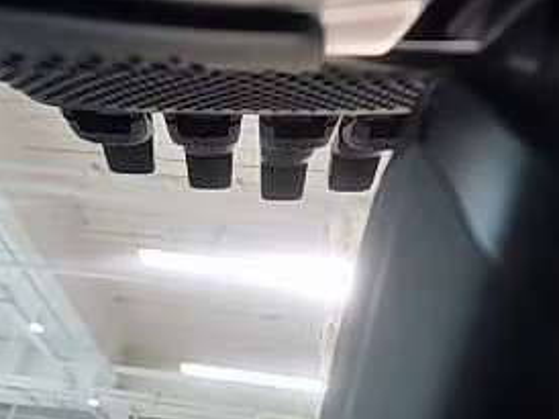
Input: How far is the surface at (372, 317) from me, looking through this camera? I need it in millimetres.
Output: 61
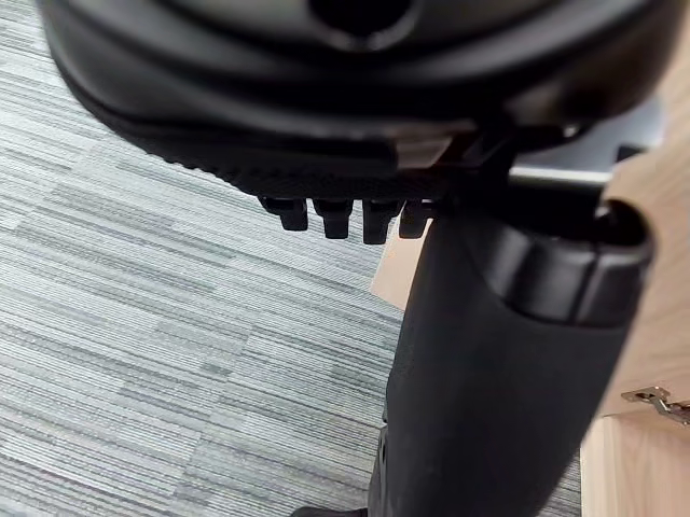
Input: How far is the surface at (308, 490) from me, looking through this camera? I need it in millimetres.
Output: 461
